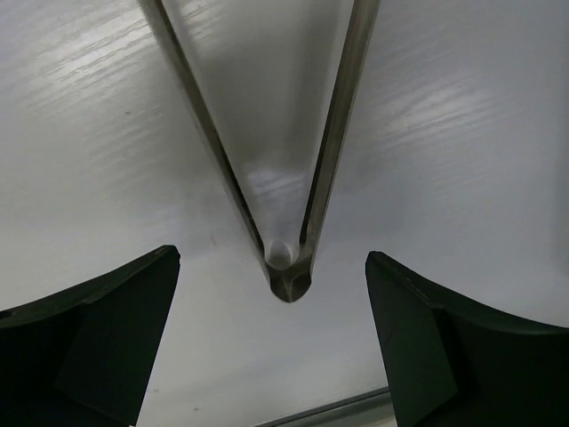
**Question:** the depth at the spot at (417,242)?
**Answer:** Looking through the camera, the spot at (417,242) is about 19.1 cm away.

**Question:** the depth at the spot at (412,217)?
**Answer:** Looking through the camera, the spot at (412,217) is about 18.1 cm away.

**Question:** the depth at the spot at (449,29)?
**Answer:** Looking through the camera, the spot at (449,29) is about 13.3 cm away.

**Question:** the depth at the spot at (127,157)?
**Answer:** Looking through the camera, the spot at (127,157) is about 14.7 cm away.

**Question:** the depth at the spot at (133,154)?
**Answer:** Looking through the camera, the spot at (133,154) is about 14.7 cm away.

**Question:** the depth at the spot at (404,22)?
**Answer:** Looking through the camera, the spot at (404,22) is about 13.0 cm away.

